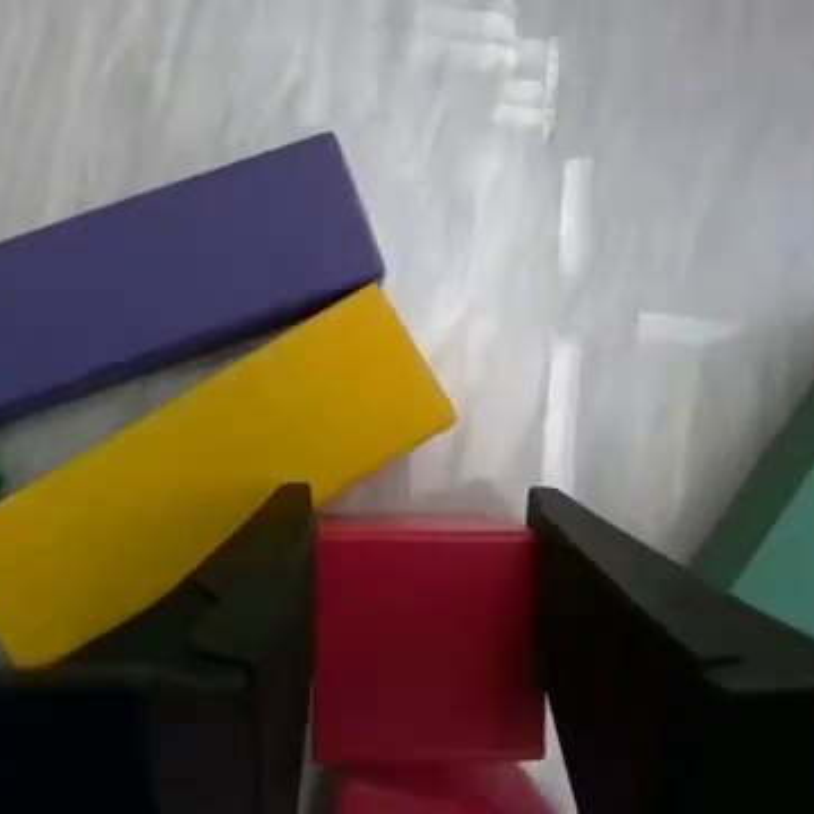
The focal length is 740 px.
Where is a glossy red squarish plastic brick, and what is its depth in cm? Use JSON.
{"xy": [428, 629], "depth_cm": 9.0}
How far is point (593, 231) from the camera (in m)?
0.129
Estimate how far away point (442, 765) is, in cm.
9.6
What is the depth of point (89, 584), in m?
0.102
